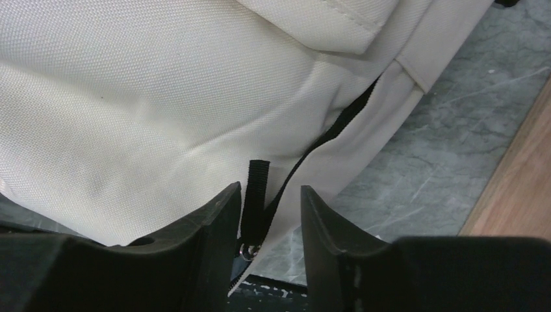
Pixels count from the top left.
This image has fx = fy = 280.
[request] The bag located at column 142, row 97 vs the black zip pull strap located at column 256, row 188: is the first one farther from the camera? Reply YES or NO.
[reply] NO
[request] Which one is closer up, the spot at column 331, row 166 or the spot at column 318, row 199?
[reply] spot at column 318, row 199
[request] Is the spot at column 414, row 208 or the spot at column 115, row 118 the nearer one?
[reply] spot at column 115, row 118
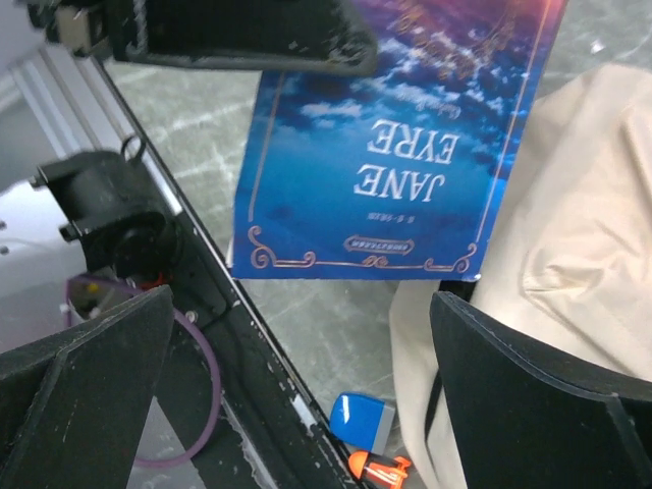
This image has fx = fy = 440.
[request] The cream canvas backpack located at column 610, row 204 vs the blue paperback book located at column 386, row 153: is the first one farther from the camera? Reply YES or NO.
[reply] YES
[request] Which one is closer up, the spot at column 507, row 286 or the spot at column 424, row 110?
[reply] spot at column 424, row 110
[request] Is the spot at column 373, row 314 or the spot at column 435, row 30 the nearer one?
[reply] spot at column 435, row 30
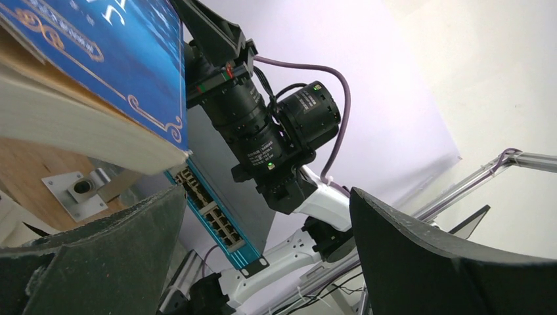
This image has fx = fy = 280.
[request] The spot at column 59, row 159 vs the book located at column 98, row 59: is the first one farther from the camera? Reply YES or NO.
[reply] YES
[request] Which one is closer up, the spot at column 127, row 148 or the spot at column 295, row 159?
[reply] spot at column 127, row 148
[request] Is the spot at column 67, row 279 or the spot at column 272, row 296 the nearer one?
[reply] spot at column 67, row 279
